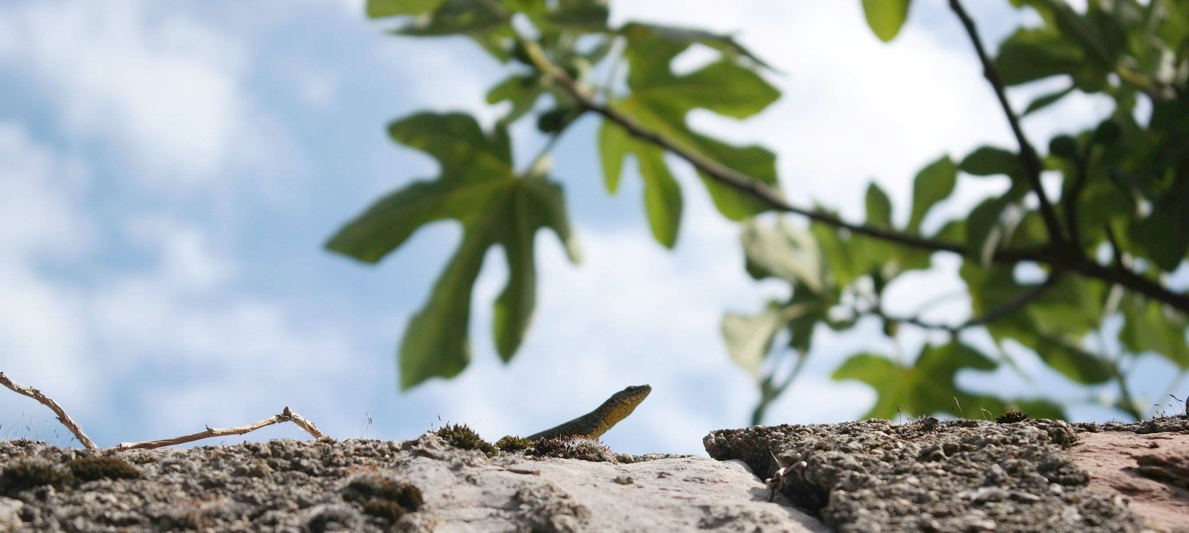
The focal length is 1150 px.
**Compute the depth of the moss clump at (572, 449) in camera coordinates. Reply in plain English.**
I'd say 42.1 centimeters.

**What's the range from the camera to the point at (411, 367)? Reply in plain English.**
17.8 centimeters from the camera.

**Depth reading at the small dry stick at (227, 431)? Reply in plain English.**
44.6 centimeters, roughly.

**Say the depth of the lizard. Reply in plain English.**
Estimated at 55.0 centimeters.

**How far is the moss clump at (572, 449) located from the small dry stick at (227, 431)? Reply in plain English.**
approx 13.7 centimeters

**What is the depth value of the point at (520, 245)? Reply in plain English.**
The depth is 18.3 centimeters.

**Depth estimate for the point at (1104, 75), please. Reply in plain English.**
Roughly 18.9 centimeters.

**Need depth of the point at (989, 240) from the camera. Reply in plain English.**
Around 17.6 centimeters.

